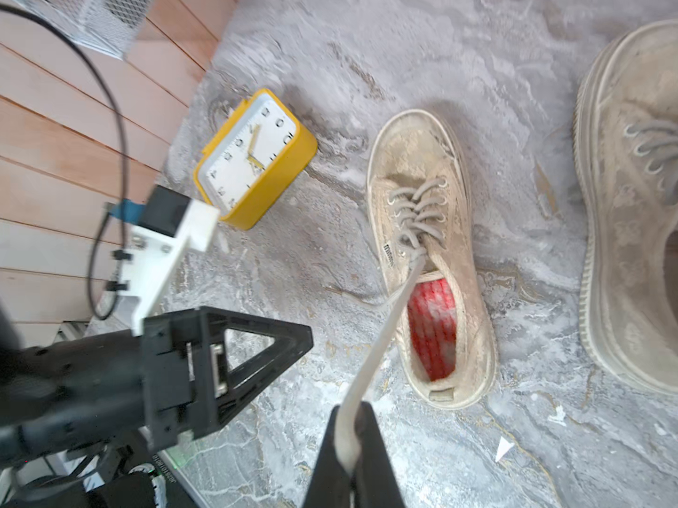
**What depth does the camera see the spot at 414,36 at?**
Approximately 14 inches.

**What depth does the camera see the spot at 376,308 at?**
Approximately 13 inches.

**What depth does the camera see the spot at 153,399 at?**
Approximately 7 inches.

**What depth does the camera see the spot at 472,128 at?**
Approximately 12 inches.

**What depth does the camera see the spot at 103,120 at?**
Approximately 18 inches.

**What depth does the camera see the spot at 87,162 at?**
Approximately 19 inches.

